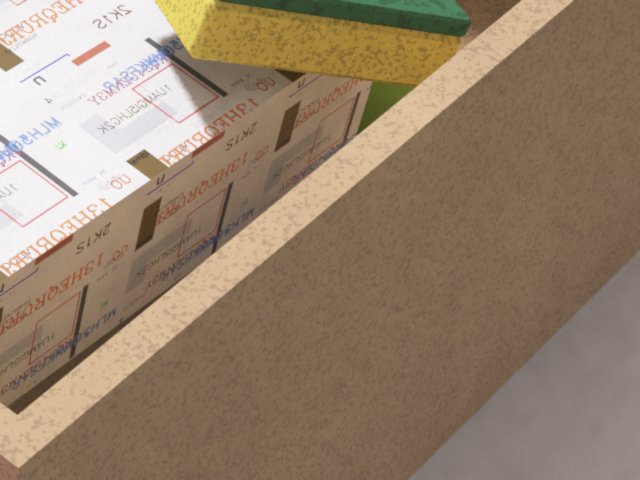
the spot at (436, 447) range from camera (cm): 70.5
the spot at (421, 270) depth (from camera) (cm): 61.4
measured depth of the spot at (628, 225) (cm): 75.1
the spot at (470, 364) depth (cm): 69.0
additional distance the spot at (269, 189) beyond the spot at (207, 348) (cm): 15.9
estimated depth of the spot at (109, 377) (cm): 49.8
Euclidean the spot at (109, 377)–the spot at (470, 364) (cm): 21.5
